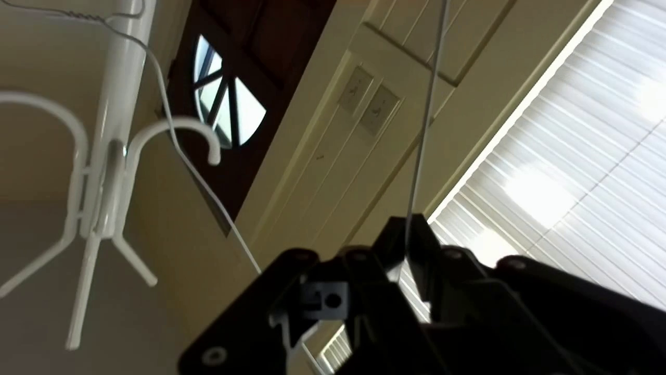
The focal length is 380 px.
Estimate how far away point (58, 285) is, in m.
1.567
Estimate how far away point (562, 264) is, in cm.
68.3
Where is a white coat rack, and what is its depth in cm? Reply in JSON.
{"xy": [110, 172], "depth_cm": 50.1}
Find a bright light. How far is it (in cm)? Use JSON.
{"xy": [533, 189], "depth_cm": 71.2}
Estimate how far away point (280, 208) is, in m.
1.238
